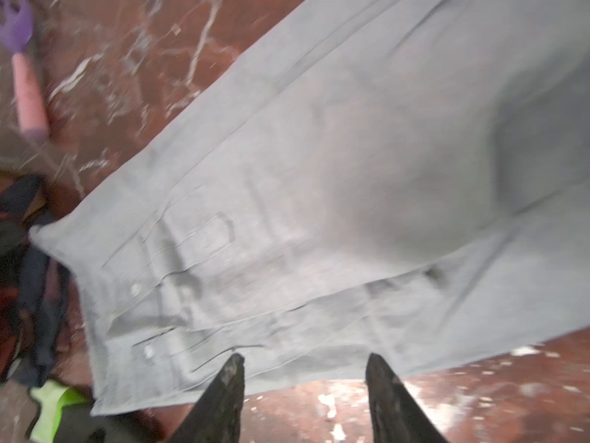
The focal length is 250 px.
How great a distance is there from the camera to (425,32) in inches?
6.65

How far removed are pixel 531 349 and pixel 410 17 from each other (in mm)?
219

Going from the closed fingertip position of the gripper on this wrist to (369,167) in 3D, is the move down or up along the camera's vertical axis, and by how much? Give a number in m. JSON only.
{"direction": "up", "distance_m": 0.086}

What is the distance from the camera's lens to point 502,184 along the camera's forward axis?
155 mm

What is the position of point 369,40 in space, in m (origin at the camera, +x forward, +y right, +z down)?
(0.179, 0.054, -0.122)

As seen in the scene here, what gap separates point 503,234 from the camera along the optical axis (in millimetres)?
154

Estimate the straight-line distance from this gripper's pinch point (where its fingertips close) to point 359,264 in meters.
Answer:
0.089

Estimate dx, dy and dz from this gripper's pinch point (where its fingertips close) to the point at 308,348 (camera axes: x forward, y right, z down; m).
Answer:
(0.099, 0.009, 0.041)

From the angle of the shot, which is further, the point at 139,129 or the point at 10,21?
the point at 10,21

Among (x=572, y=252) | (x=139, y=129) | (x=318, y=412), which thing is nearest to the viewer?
(x=572, y=252)

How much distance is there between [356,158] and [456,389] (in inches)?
6.35

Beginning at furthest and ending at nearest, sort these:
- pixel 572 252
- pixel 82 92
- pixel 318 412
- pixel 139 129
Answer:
pixel 82 92, pixel 139 129, pixel 318 412, pixel 572 252

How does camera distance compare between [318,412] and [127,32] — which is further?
[127,32]

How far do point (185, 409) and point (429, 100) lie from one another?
0.333 m

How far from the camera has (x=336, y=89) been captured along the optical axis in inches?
7.18

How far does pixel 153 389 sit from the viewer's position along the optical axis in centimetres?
25.3

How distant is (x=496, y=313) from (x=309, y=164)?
0.153 m

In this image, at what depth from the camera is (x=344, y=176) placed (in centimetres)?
17.6

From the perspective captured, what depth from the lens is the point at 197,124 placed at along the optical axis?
236 mm

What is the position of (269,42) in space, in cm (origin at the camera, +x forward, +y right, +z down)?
(20.0, -2.0, -13.3)

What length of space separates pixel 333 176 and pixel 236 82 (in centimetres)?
11.9

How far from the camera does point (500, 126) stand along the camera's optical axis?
155mm

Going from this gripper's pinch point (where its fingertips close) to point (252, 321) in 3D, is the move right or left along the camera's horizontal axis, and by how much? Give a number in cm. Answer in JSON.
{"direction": "left", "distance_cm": 3.8}

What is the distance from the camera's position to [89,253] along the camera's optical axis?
0.273m

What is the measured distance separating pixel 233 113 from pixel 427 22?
0.520 feet

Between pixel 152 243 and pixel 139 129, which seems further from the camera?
pixel 139 129

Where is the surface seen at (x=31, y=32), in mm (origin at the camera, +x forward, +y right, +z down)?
(339, -346, -233)
